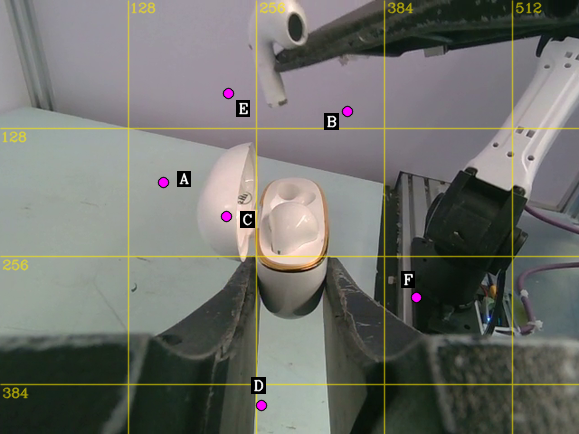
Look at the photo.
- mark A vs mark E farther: Mark E.
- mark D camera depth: 12.7 inches.
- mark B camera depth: 26.7 inches.
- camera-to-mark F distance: 17.2 inches.
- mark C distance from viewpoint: 4.2 inches.
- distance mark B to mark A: 13.1 inches.
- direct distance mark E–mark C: 25.5 inches.
